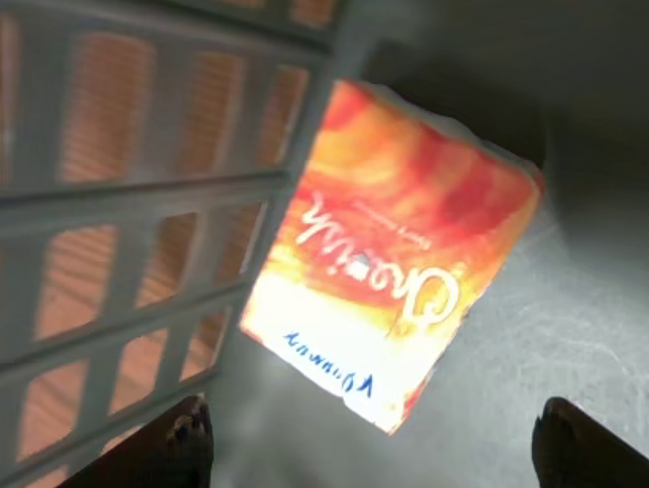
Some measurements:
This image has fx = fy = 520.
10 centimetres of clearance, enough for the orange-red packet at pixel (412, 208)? Yes
